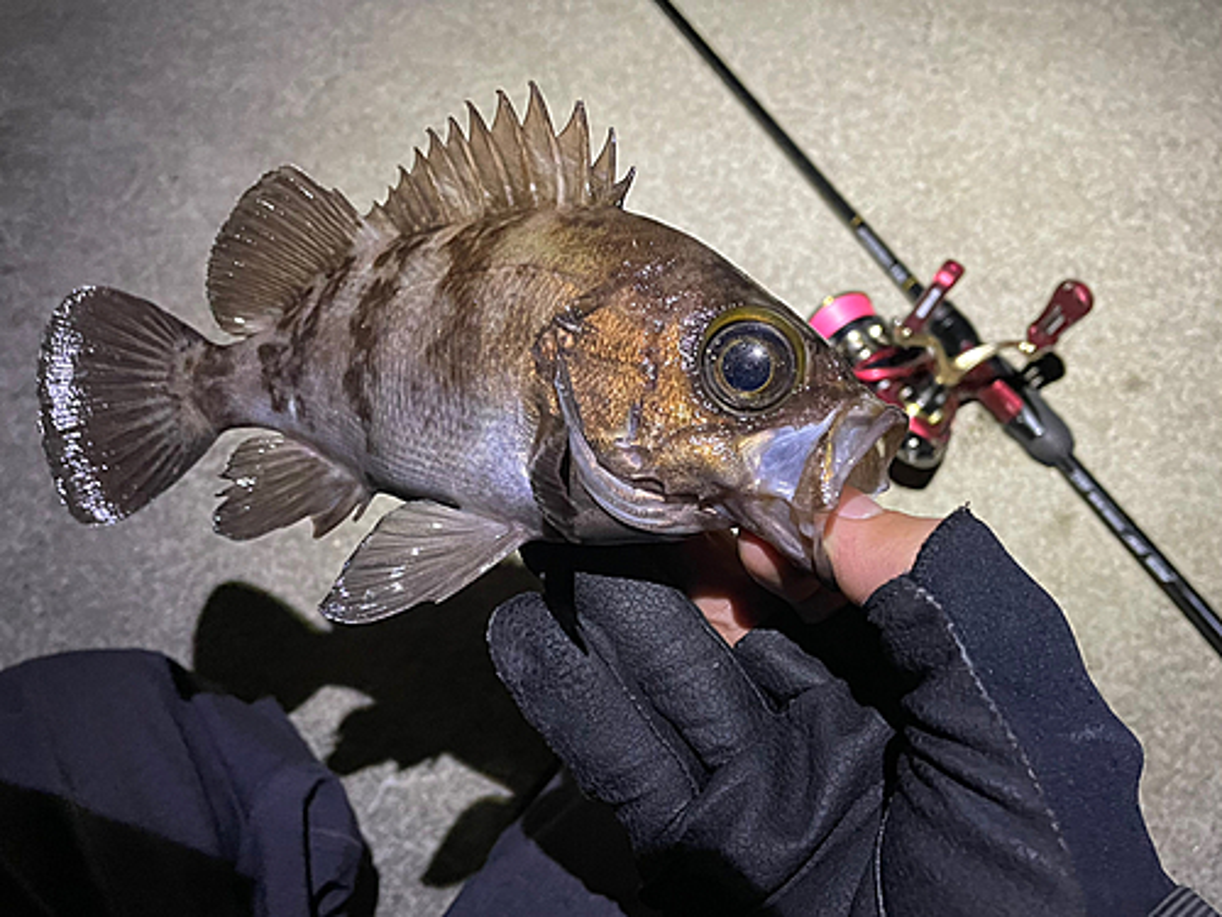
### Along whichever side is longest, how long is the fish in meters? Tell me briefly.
The estimate for the length of the fish is 0.200m.

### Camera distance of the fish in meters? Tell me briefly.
The estimated depth of the fish from the camera is 0.235m.

